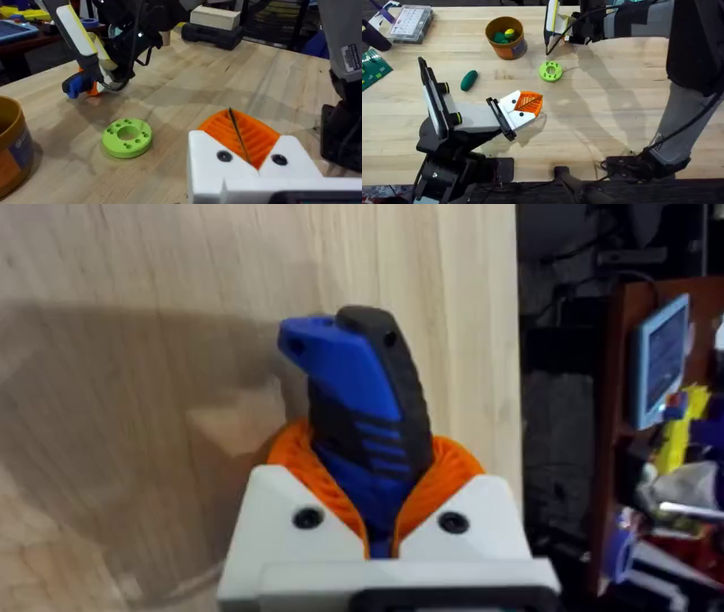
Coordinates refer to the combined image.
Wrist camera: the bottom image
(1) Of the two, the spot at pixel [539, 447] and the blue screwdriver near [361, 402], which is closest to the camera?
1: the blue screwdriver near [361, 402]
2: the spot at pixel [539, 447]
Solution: 1
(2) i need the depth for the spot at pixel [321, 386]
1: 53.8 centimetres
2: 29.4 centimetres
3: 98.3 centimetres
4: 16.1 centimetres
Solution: 4
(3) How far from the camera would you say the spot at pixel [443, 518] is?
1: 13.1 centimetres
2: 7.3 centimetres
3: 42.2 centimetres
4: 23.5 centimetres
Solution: 1
